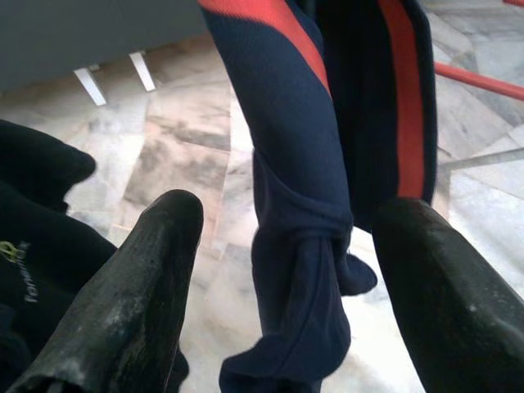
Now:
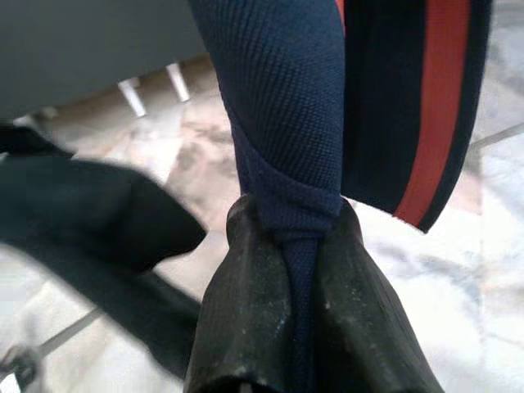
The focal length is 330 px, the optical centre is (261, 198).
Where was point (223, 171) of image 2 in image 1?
[189, 175]
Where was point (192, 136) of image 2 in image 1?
[157, 133]
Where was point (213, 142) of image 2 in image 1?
[179, 142]
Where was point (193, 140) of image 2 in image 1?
[158, 137]
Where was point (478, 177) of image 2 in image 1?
[447, 197]
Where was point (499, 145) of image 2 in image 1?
[470, 164]
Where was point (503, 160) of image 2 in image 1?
[472, 180]
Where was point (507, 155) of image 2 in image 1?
[476, 175]
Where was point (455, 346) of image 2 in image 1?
[413, 375]
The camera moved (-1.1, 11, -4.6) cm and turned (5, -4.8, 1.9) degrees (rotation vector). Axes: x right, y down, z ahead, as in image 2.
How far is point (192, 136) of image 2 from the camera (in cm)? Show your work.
In image 1: (157, 133)
Lens distortion: small
Corrected for the turn = (157, 133) rotated by (-5, 4.8, -1.9) degrees = (186, 167)
Parallax in y = 167 - 136 = 31 px
Pixels from centre = 167 - 198 = -31 px
Depth = (focal length · move down - pixels from centre · move ahead) / parallax = (330 · 11 - (-31) · (-4.6)) / 31 = (3630 - 142.6) / 31 = 3487.4 / 31 = 112.5 cm
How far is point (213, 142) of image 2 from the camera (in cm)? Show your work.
In image 1: (179, 142)
Lens distortion: small
Corrected for the turn = (179, 142) rotated by (-5, 4.8, -1.9) degrees = (207, 174)
Parallax in y = 174 - 142 = 32 px
Pixels from centre = 174 - 198 = -24 px
Depth = (focal length · move down - pixels from centre · move ahead) / parallax = (330 · 11 - (-24) · (-4.6)) / 32 = (3630 - 110.4) / 32 = 3519.6 / 32 = 110.0 cm
